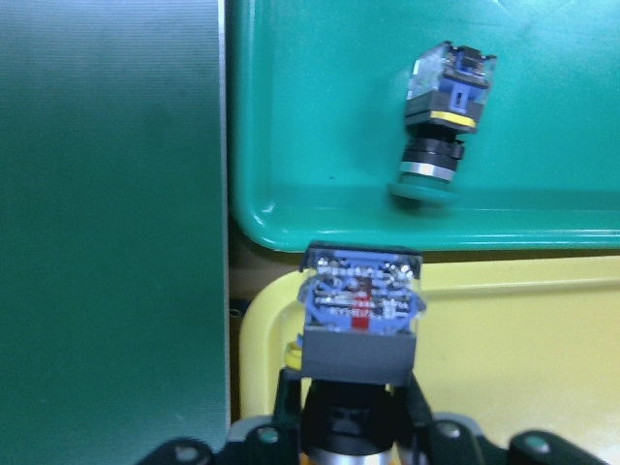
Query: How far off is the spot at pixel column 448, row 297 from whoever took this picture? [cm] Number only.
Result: 26.5
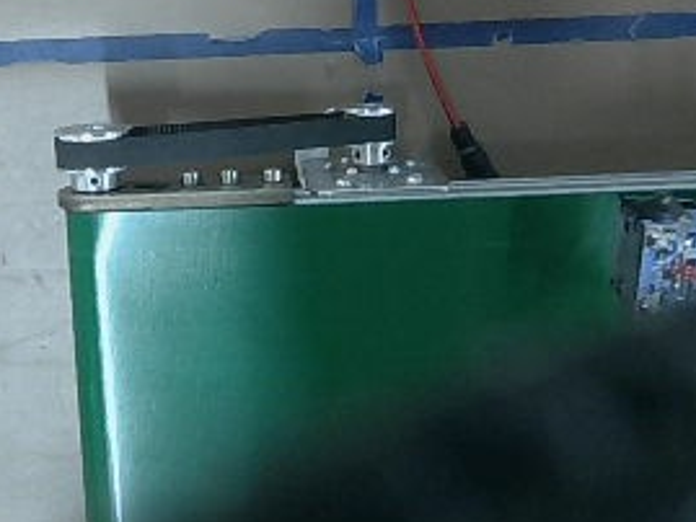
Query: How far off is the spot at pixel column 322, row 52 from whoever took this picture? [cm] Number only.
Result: 47.4
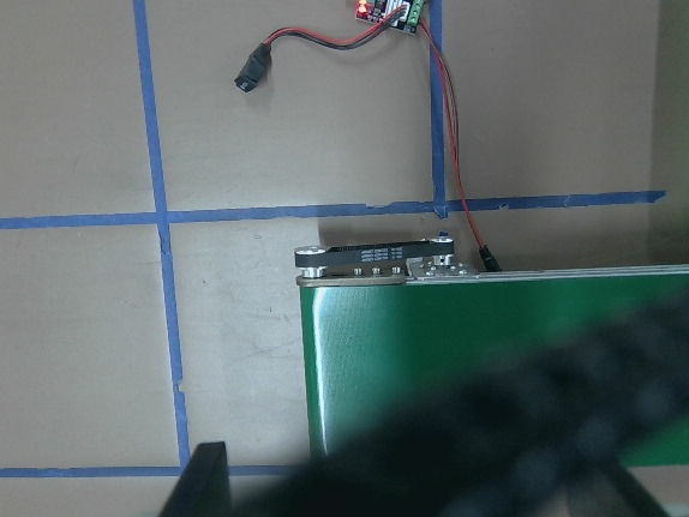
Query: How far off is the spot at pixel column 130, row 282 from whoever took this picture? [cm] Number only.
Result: 49.7
